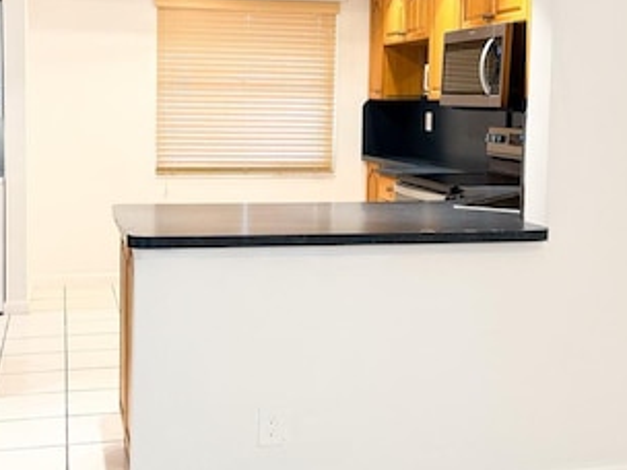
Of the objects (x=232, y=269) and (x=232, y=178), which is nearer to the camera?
(x=232, y=269)

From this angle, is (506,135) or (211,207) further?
(506,135)

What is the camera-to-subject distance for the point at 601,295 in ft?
9.73

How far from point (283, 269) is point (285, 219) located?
272mm

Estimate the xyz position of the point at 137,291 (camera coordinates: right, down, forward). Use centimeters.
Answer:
(-52, 16, 256)

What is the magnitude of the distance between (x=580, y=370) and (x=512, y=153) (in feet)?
3.89

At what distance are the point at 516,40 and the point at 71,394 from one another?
8.36ft

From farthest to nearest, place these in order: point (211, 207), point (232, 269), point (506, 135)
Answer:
point (506, 135)
point (211, 207)
point (232, 269)

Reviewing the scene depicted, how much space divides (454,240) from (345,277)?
36cm

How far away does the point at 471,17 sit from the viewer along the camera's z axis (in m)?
4.63

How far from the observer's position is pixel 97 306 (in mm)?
5427

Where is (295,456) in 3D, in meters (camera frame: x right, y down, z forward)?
(-0.06, 0.68, 2.76)

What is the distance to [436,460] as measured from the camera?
9.48ft

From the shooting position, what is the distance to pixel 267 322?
2.68 metres

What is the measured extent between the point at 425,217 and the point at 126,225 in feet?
3.38

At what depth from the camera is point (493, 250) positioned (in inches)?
112

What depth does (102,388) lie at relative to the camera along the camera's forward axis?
390 centimetres

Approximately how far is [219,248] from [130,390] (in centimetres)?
52

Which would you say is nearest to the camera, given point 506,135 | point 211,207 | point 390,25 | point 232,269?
point 232,269

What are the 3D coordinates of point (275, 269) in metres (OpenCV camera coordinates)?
(-0.12, 0.10, 2.66)

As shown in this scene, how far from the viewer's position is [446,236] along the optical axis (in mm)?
2733

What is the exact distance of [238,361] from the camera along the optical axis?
2675 mm
